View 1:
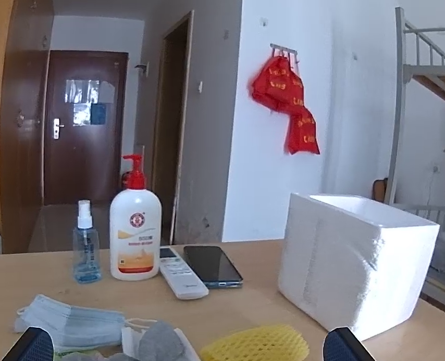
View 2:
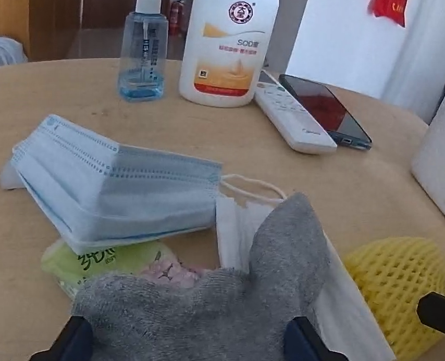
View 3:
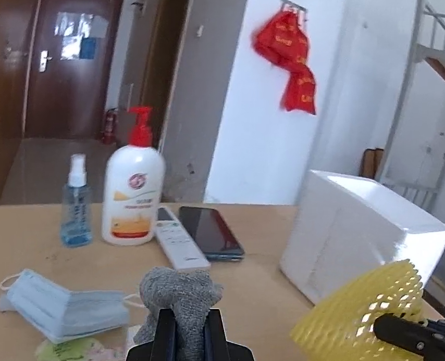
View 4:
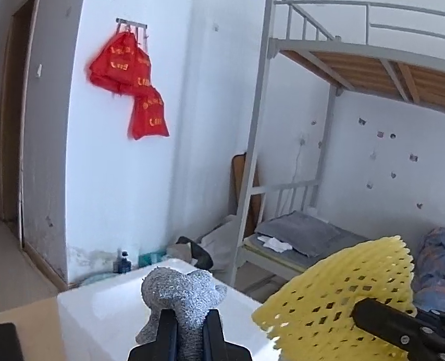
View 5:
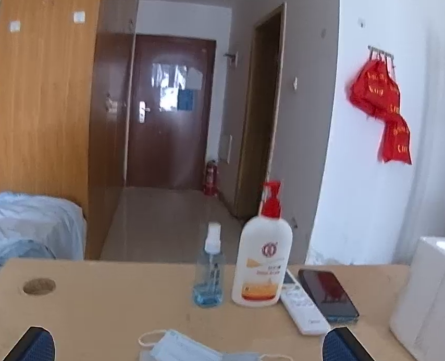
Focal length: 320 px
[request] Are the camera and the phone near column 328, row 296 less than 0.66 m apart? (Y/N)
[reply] Y.
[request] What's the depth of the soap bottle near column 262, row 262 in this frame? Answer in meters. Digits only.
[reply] 0.45
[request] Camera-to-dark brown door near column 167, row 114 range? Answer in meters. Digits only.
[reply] 4.04
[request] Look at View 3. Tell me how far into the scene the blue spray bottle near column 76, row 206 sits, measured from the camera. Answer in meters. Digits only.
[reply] 0.40
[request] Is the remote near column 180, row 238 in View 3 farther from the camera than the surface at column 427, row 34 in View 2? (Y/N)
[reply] N.
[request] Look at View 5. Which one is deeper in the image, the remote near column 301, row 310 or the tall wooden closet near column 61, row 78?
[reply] tall wooden closet
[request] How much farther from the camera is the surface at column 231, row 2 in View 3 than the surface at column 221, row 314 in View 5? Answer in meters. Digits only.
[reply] 1.25
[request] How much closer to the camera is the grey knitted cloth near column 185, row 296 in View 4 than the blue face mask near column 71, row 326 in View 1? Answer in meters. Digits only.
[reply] 0.15
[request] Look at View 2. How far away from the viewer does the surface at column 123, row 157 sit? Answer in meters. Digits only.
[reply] 0.13
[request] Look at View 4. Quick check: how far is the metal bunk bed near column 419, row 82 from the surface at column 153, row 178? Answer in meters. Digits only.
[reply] 1.64
